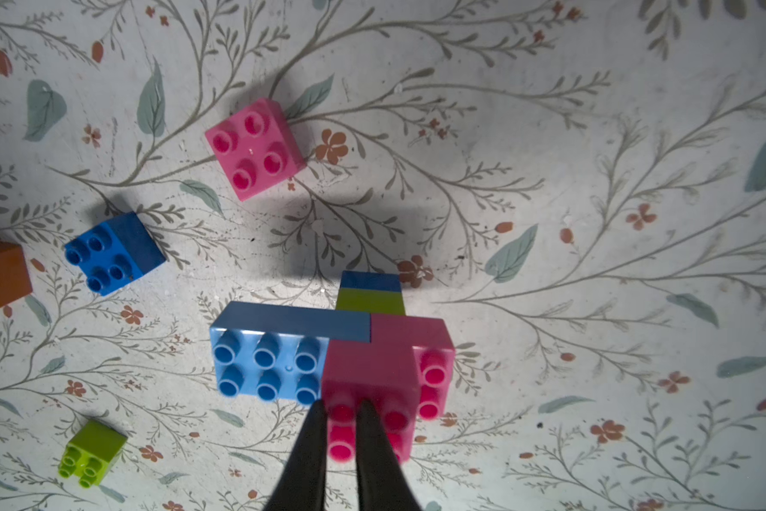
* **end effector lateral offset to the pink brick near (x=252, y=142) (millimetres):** 41 left
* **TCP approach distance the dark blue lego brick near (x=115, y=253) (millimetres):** 70
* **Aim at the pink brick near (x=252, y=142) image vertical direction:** up
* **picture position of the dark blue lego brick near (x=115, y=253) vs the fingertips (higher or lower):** higher
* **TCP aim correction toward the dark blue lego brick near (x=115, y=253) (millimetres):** 121 left, 20 up
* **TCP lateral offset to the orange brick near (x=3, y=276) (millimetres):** 202 left
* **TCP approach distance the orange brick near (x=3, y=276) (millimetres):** 81
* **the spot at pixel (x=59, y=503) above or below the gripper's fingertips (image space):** below
